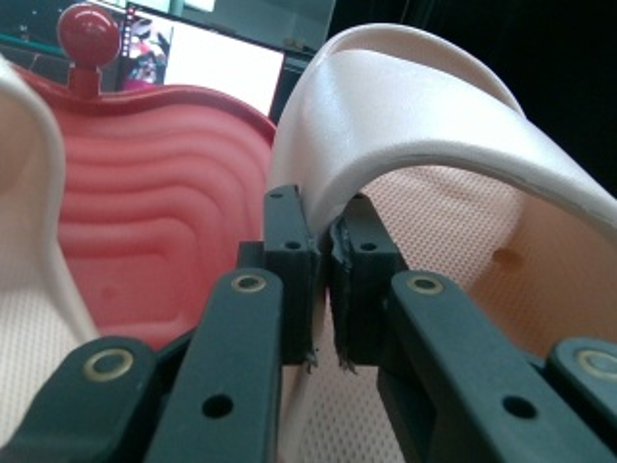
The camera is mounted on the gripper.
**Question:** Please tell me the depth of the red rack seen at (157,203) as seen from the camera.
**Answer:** 22.6 cm

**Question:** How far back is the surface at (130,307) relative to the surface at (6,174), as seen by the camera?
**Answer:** 2.9 cm

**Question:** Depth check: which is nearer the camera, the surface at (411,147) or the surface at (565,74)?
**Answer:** the surface at (411,147)

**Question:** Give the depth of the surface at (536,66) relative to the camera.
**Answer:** 108.7 cm

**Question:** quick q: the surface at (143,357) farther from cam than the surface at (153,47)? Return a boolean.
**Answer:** false

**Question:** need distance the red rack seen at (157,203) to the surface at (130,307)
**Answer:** 6.4 cm

